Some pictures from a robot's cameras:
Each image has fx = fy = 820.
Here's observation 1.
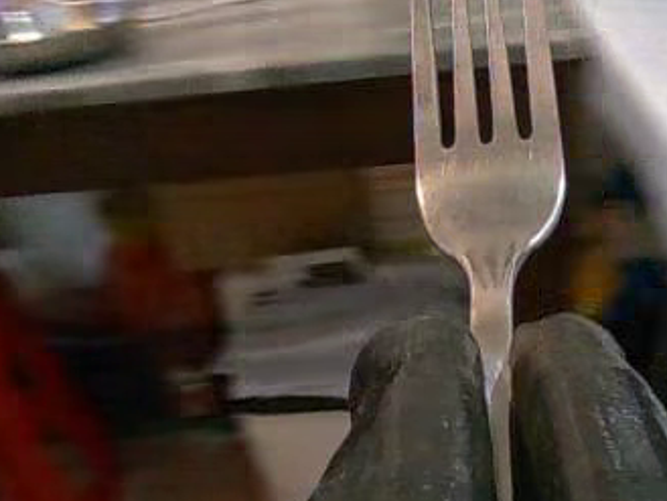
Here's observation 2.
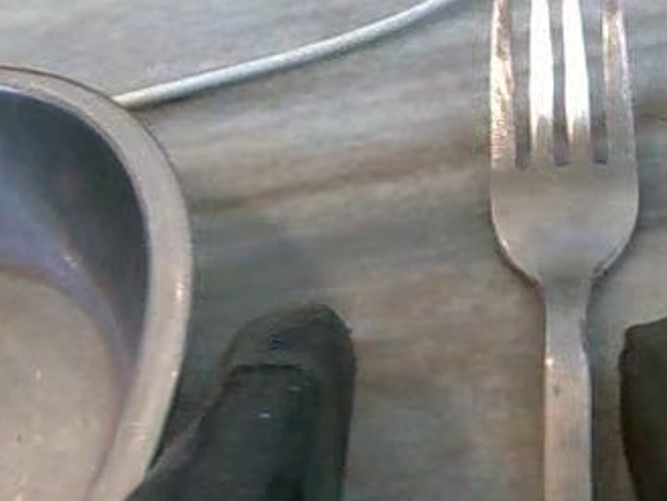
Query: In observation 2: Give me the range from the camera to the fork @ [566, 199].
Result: 5.0 inches, roughly.
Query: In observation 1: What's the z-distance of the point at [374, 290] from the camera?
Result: Roughly 46.8 inches.
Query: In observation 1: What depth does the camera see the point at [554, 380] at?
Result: Close to 3.1 inches.
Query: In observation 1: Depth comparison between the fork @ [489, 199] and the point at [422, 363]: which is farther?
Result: The fork @ [489, 199] is further.
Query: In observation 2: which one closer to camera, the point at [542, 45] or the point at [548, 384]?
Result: It looks like the point at [548, 384] is nearer.
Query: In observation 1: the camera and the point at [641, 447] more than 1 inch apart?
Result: Yes
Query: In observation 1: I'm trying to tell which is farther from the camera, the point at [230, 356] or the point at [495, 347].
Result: It's the point at [230, 356].
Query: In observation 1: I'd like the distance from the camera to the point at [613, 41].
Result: I'd estimate 23.5 inches.
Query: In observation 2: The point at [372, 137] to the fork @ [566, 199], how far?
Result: 1.6 inches or so.
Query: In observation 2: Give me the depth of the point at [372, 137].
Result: 6.0 inches from the camera.
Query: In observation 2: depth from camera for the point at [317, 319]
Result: About 4.3 inches.
